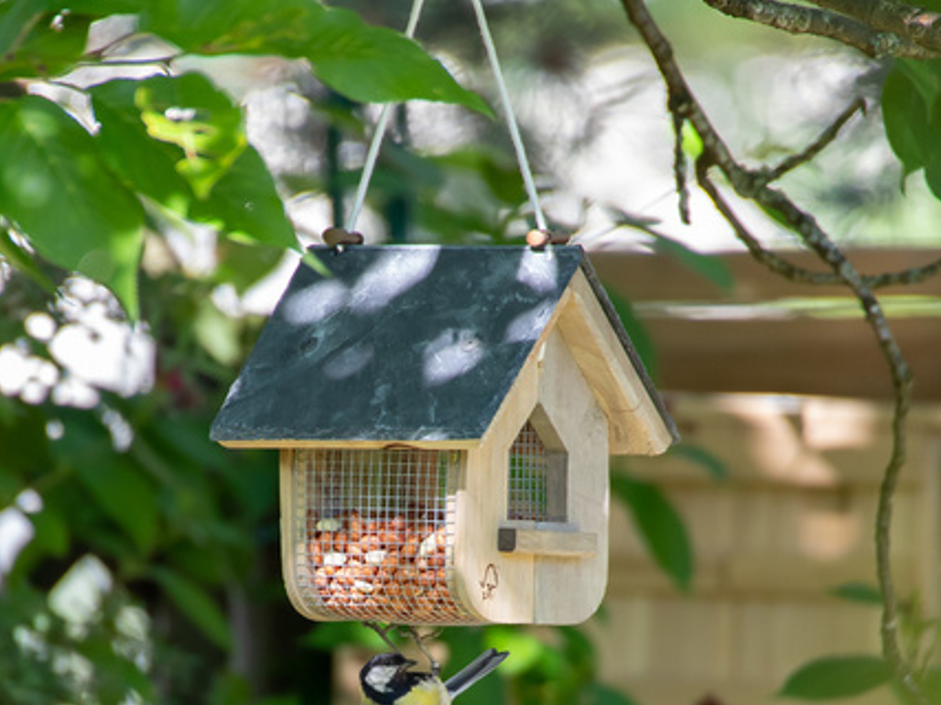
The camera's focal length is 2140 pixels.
The scene depth at the wire mesh panel at (375, 534) is 46.2 in.
Measured across, the wire mesh panel at (375, 534) comes to 3.9 in.
Seen from the camera, the green leaf at (65, 194) lies at a depth of 42.1 in.
